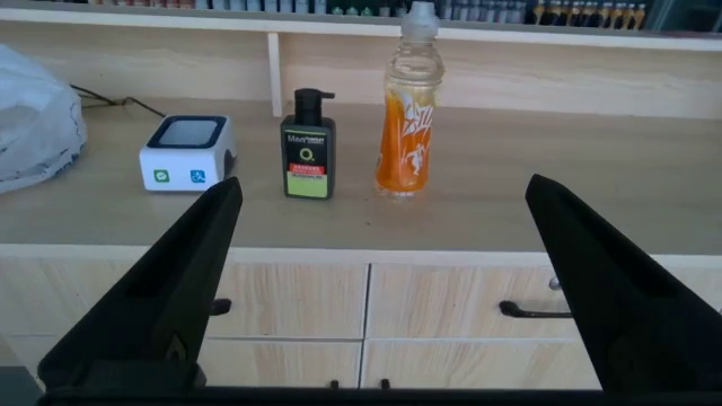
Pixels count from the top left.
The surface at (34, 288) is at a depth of 374 mm.
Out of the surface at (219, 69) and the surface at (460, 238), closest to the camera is the surface at (460, 238).
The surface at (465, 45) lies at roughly 706 mm from the camera.
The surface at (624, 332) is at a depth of 76 mm.
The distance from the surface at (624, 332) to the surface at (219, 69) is 782 mm.
